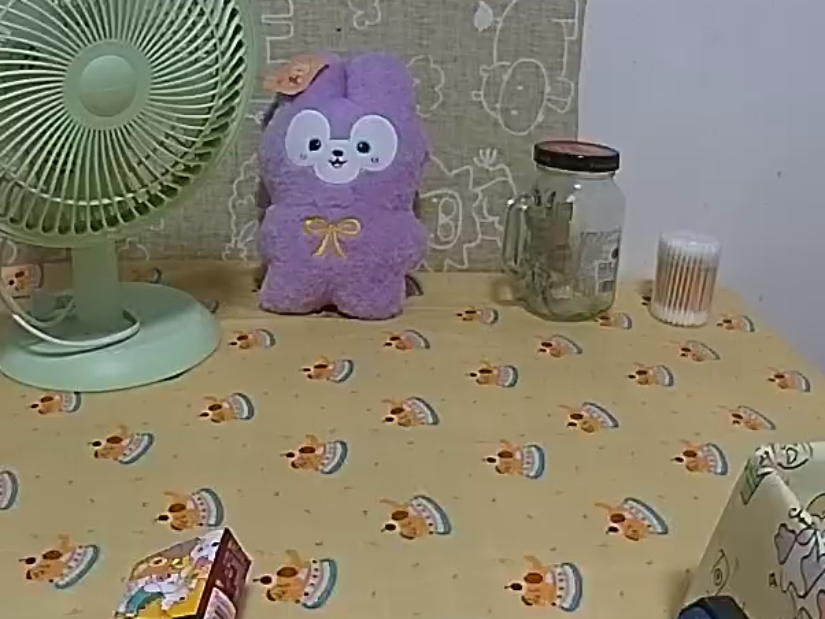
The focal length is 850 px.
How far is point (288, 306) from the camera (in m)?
0.696
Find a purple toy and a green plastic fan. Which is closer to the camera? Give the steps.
Purple toy: at (346, 141), depth ≈ 66.9 cm
Green plastic fan: at (80, 60), depth ≈ 44.0 cm
Compare the depths: 44.0 < 66.9
Answer: green plastic fan
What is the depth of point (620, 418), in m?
0.528
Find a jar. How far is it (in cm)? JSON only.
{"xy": [559, 228], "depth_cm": 66.5}
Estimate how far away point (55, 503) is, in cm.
44.3
